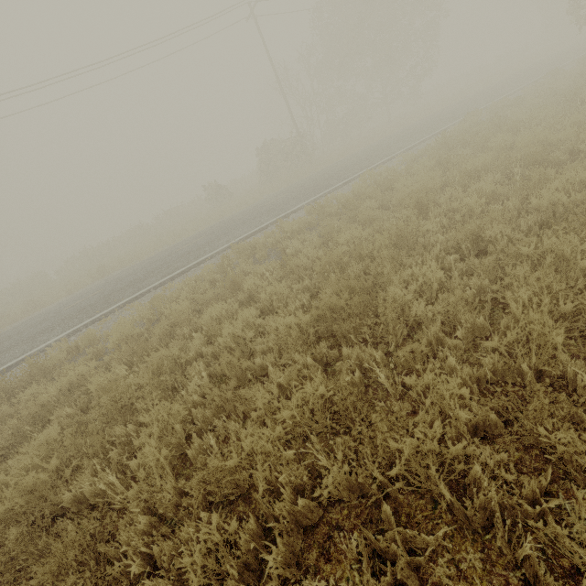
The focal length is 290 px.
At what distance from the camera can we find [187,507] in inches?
116

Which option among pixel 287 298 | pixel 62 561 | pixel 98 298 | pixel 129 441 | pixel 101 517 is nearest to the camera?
pixel 62 561

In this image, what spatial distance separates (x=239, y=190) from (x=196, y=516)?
102ft

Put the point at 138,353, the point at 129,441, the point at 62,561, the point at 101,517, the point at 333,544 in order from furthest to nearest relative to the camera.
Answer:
the point at 138,353, the point at 129,441, the point at 101,517, the point at 62,561, the point at 333,544

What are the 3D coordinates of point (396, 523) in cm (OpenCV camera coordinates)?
(78, 172, 219)

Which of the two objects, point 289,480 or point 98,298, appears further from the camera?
point 98,298

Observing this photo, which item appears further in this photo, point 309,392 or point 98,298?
point 98,298

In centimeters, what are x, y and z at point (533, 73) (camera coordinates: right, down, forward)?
(1579, -1441, 1925)

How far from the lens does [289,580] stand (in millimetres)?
2145

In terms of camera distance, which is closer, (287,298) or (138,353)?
(287,298)

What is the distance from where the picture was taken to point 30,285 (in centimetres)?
2556

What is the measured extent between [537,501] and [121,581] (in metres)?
3.40

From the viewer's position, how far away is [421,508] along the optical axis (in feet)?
7.24

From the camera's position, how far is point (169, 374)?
483 centimetres

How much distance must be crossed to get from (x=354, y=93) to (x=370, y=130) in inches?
174

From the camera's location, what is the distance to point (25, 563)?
2.84 metres

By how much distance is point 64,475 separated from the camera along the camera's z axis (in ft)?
11.6

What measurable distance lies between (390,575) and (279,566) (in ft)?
2.41

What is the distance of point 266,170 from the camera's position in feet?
83.3

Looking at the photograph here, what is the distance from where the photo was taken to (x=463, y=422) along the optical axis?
2258 mm

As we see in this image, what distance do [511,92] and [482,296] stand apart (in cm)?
1973

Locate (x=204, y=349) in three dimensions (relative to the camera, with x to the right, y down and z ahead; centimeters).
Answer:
(-149, 95, 494)

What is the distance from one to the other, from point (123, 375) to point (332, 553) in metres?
4.35
